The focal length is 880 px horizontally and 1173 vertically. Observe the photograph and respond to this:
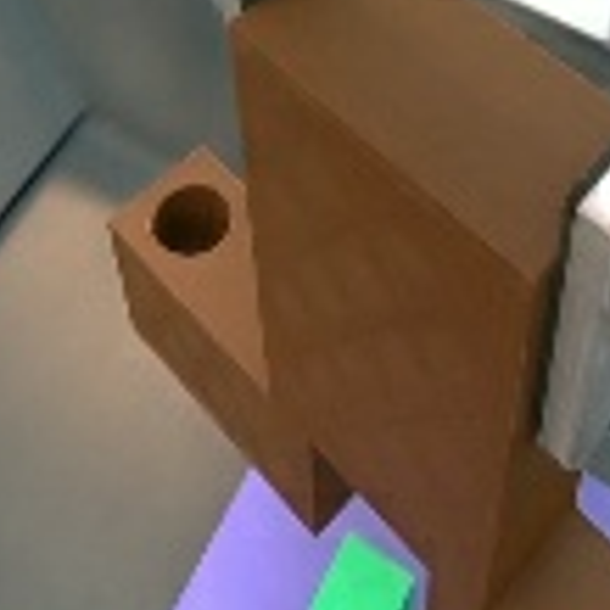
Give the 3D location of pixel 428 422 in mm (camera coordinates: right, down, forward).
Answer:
(20, 14, 139)

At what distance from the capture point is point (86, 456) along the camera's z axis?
48.4 centimetres

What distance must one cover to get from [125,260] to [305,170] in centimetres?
9.5

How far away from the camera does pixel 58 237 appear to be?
55.6cm

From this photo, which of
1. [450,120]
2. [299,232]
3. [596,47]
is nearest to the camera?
[450,120]

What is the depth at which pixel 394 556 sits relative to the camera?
15.31 inches

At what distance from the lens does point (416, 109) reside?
12.4 centimetres

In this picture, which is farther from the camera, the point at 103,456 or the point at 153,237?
the point at 103,456

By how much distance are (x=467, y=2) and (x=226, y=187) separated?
0.319ft

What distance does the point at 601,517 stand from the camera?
0.390 m

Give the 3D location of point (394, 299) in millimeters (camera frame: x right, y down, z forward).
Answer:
(14, 0, 132)

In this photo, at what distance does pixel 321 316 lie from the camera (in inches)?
5.98

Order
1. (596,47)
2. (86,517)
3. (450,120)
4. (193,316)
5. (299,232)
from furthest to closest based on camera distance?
(86,517) → (596,47) → (193,316) → (299,232) → (450,120)

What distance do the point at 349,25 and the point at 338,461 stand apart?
0.218 feet

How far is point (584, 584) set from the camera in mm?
161

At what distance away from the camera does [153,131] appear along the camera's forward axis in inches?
22.55

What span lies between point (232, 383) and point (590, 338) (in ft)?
0.343

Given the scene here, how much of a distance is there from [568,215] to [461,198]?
0.014 meters

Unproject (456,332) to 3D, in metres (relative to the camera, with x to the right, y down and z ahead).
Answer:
(0.021, 0.003, 0.123)

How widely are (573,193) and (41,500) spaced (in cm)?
40.9

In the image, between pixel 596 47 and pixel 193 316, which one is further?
pixel 596 47

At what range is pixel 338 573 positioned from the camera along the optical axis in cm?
32.8

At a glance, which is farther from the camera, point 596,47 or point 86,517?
point 86,517
